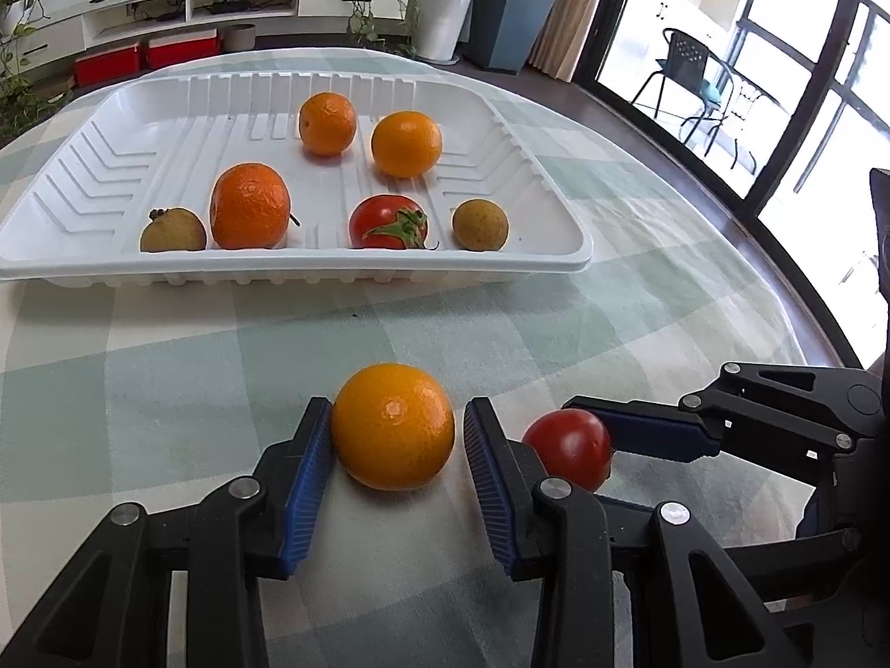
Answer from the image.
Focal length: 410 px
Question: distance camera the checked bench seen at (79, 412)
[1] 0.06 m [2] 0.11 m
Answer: [2] 0.11 m

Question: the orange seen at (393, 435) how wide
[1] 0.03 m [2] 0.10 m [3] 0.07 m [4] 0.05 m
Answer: [1] 0.03 m

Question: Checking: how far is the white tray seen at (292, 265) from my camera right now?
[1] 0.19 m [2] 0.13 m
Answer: [2] 0.13 m

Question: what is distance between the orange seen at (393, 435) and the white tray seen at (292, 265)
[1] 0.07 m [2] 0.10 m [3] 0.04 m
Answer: [1] 0.07 m

